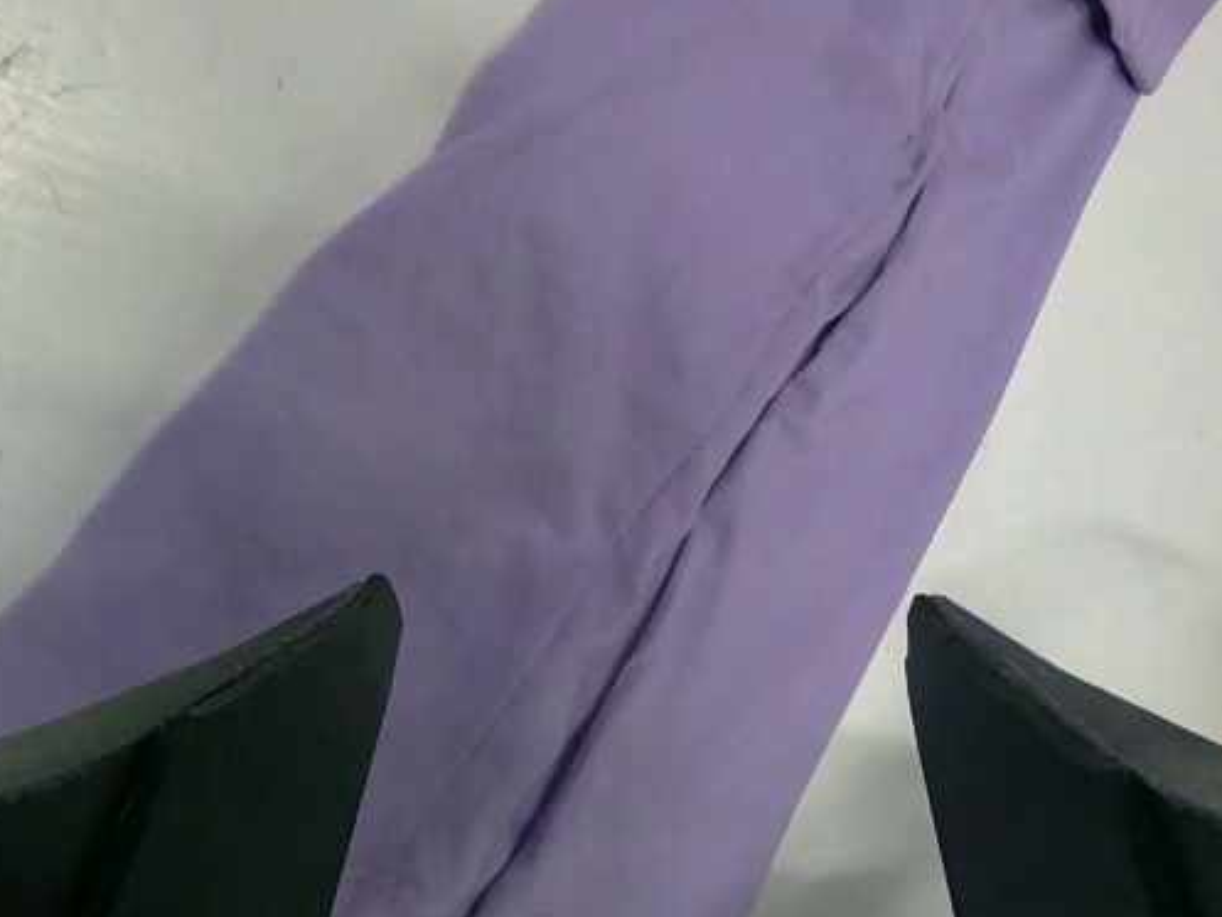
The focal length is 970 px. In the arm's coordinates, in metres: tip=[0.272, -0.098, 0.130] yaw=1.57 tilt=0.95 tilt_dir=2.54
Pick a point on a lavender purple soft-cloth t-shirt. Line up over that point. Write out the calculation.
Lavender purple soft-cloth t-shirt: at (638, 384)
Spot straight below the gripper: (371, 506)
Offset right in the picture: about 0.077 m
Offset up in the picture: about 0.030 m
Picture right, in the arm's axes = (cos(yaw), sin(yaw)) = (cos(1.57), sin(1.57)) = (0.001, 1.000)
Picture up, in the arm's axes = (-sin(yaw), cos(yaw)) = (-1.000, 0.001)
Move = offset right * picture right + offset up * picture up = 0.077 * (0.001, 1.000) + 0.030 * (-1.000, 0.001) = (-0.030, 0.077) m
Target = tip + move = (0.272, -0.098) + (-0.030, 0.077) = (0.242, -0.021) m
Length of the move = sqrt((-0.030)^2 + 0.077^2) = 0.083 m
Lined up before the move (within 0.02 m)? 0.083 >= 0.02, so no
